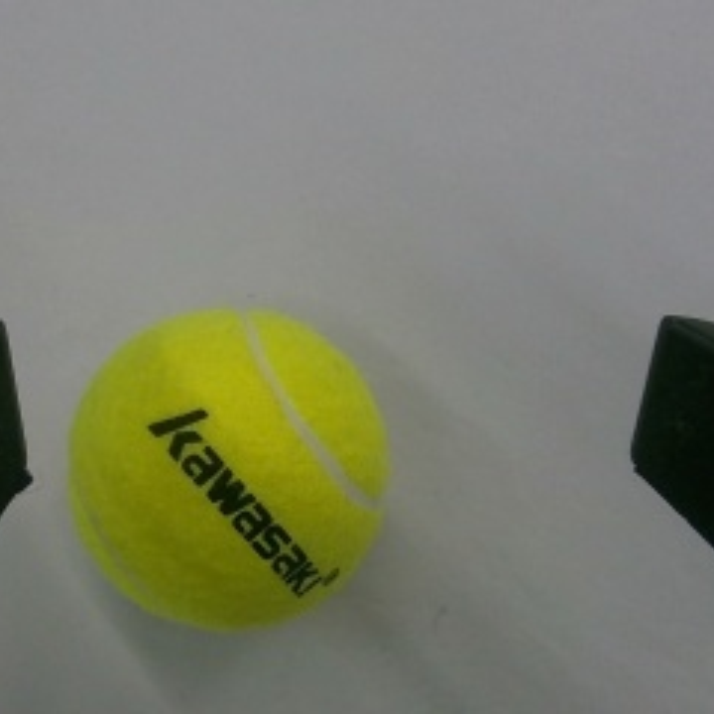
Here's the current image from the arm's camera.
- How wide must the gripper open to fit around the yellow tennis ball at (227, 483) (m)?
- 0.059 m
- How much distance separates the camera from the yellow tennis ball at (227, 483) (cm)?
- 10.6 cm
